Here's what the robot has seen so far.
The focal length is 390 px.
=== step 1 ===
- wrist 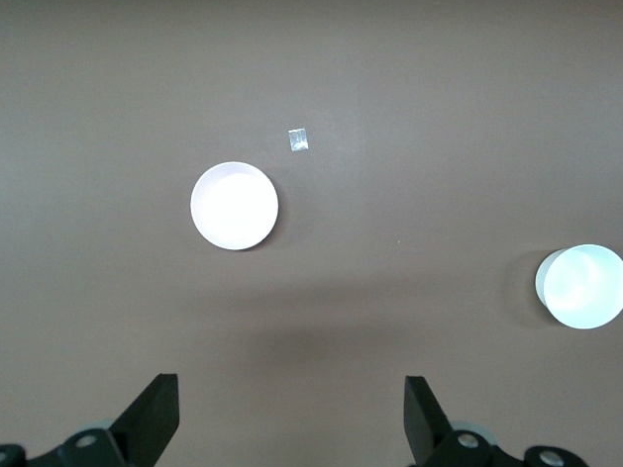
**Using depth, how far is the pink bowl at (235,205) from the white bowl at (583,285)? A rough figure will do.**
53 centimetres

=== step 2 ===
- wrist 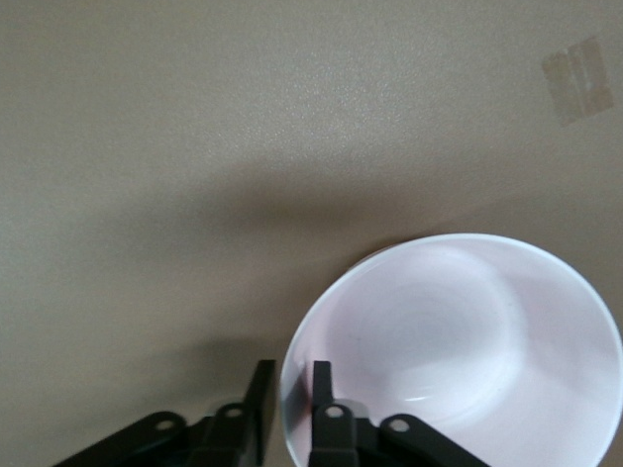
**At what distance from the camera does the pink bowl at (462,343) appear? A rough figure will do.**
16 centimetres

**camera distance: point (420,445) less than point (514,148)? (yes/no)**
Yes

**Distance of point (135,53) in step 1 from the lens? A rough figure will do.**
55 centimetres

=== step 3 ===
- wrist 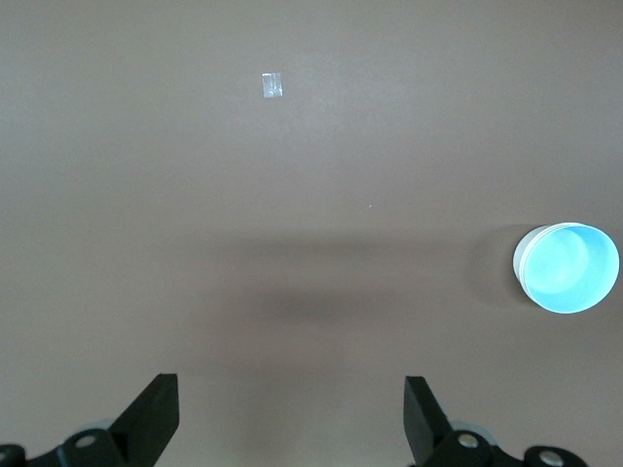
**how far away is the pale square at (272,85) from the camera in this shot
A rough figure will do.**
51 centimetres

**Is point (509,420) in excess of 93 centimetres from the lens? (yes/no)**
No

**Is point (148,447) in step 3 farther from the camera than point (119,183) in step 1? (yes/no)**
No

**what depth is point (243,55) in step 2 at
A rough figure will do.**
15 centimetres

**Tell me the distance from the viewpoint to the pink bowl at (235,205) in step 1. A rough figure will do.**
56 centimetres

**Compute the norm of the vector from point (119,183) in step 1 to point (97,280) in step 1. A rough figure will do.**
15 centimetres

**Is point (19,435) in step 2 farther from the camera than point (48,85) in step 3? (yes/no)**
No

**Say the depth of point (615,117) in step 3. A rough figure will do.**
50 centimetres

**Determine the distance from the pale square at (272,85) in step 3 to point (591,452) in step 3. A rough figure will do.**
75 centimetres

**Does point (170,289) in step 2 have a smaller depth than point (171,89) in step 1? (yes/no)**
Yes

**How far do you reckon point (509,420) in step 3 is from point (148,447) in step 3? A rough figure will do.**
64 centimetres

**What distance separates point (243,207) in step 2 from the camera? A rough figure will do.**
17 centimetres

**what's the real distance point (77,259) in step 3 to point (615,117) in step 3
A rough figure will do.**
78 centimetres

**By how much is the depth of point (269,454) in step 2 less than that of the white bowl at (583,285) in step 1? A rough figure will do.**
37 centimetres

